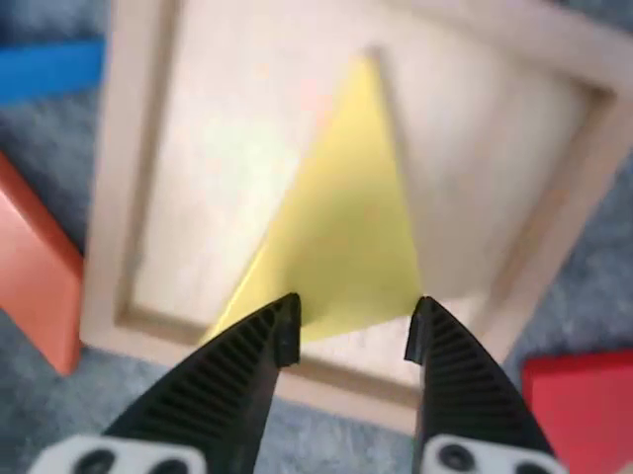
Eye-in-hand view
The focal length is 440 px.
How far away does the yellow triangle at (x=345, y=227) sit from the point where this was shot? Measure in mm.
119mm
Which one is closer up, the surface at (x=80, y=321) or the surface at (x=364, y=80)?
The surface at (x=364, y=80)
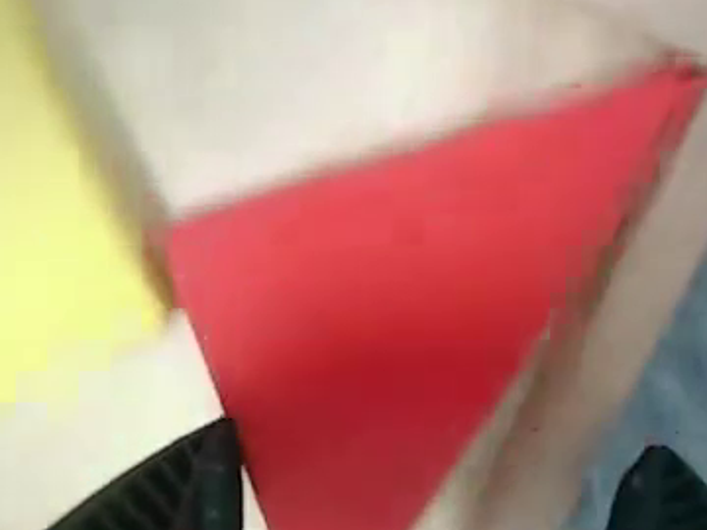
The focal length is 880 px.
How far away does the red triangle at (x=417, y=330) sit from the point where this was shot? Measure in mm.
122mm
